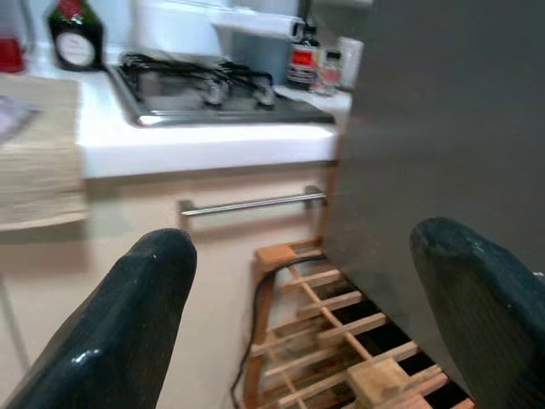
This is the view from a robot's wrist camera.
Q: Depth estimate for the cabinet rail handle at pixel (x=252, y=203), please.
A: 17.1 inches.
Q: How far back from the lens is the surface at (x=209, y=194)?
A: Close to 16.2 inches.
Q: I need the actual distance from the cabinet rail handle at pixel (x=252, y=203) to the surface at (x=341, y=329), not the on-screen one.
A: Approximately 7.1 inches.
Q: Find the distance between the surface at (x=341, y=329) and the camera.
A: Depth: 14.7 inches.
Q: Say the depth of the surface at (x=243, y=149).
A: Estimated at 15.5 inches.
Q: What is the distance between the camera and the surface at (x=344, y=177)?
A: Approximately 16.6 inches.
